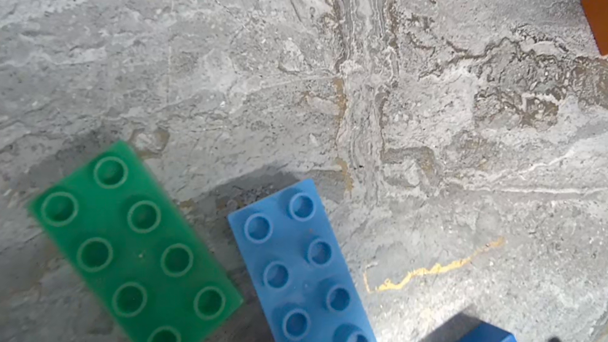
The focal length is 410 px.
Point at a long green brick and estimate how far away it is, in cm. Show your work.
Location: (126, 239)
Edge pixels: (74, 172), (203, 338)
Size in the image = sqrt((203 - 74)**2 + (338 - 172)**2) = 210 px
True size ~ 6.2 cm
Distance from the camera = focal length * true size / size in the image = 410 * 6.2 / 210 = 12.1 cm
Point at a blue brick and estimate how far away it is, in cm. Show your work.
Location: (282, 229)
Edge pixels: (262, 306), (349, 272)
Size in the image = sqrt((349 - 262)**2 + (306 - 272)**2) = 93 px
True size ~ 3.1 cm
Distance from the camera = focal length * true size / size in the image = 410 * 3.1 / 93 = 13.7 cm
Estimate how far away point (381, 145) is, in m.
0.177
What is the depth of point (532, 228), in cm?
19.4
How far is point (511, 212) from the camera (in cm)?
19.2
